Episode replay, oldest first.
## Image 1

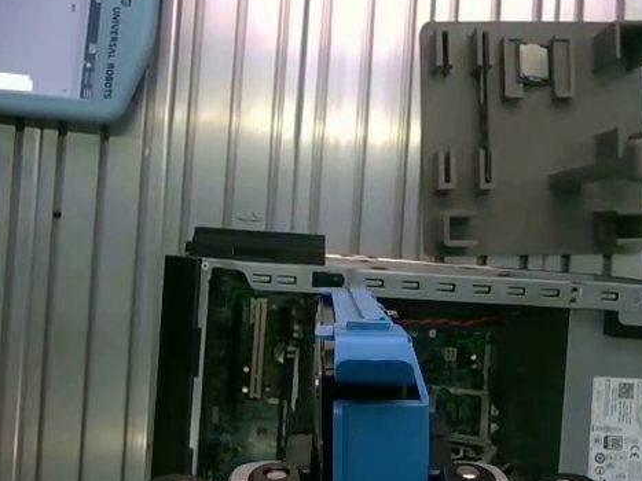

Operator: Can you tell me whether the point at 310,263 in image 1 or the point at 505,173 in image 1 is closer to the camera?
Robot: the point at 310,263 in image 1
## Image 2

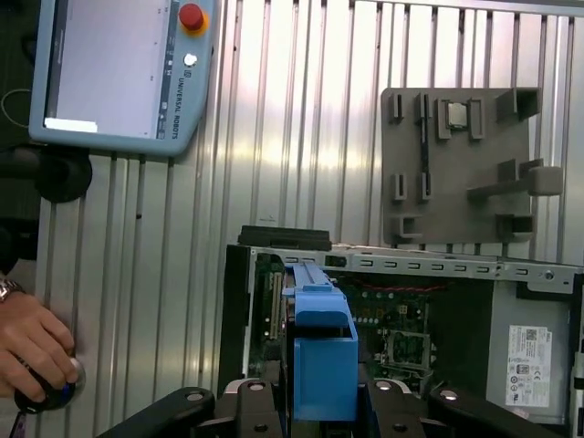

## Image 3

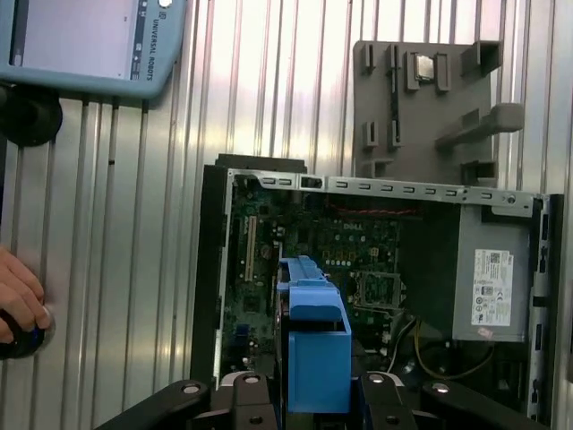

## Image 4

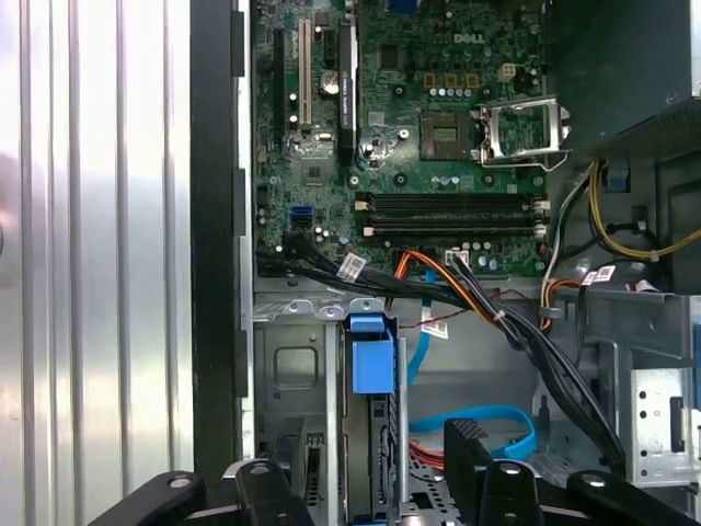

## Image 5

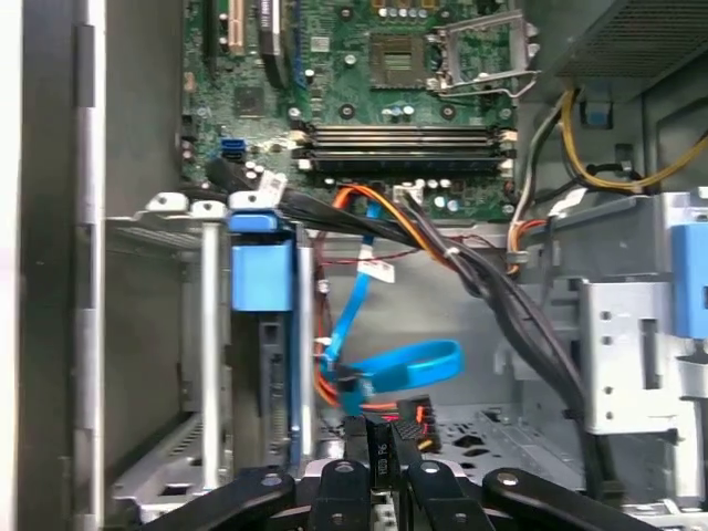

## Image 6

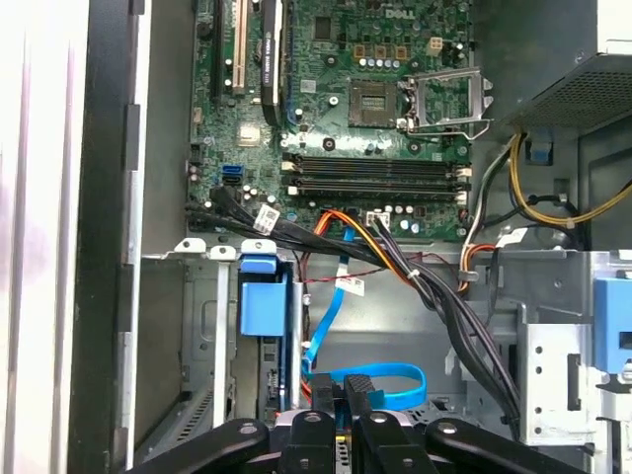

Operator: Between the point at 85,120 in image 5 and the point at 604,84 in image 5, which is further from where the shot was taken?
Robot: the point at 604,84 in image 5
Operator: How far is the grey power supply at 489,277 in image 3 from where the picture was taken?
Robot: 363 mm
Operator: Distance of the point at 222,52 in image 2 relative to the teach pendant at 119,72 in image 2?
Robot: 142 mm
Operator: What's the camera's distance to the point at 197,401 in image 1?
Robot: 339 mm
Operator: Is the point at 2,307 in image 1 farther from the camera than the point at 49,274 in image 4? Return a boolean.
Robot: true
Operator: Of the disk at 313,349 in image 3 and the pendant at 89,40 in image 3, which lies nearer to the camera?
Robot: the disk
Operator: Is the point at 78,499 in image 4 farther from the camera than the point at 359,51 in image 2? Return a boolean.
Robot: false
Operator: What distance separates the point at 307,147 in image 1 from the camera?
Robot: 509 mm
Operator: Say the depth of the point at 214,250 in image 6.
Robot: 195 mm
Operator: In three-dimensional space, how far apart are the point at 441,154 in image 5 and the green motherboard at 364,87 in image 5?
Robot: 78 mm
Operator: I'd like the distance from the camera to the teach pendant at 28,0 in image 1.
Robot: 477 mm
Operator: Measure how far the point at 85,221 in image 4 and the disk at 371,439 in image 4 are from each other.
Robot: 306 mm
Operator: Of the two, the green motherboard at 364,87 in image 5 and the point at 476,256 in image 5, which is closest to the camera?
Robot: the point at 476,256 in image 5
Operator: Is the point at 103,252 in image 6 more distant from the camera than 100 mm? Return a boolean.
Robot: true
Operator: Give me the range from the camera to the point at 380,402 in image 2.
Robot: 102 mm
